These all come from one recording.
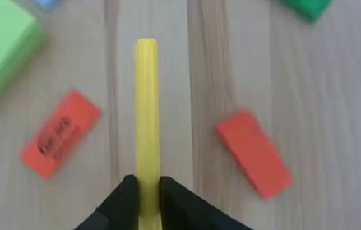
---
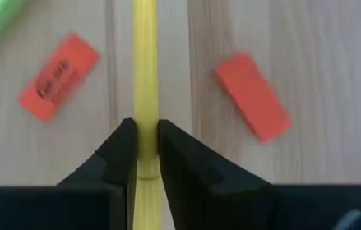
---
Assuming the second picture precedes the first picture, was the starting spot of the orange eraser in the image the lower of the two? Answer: no
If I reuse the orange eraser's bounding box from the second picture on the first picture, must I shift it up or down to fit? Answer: down
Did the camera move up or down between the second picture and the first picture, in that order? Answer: up
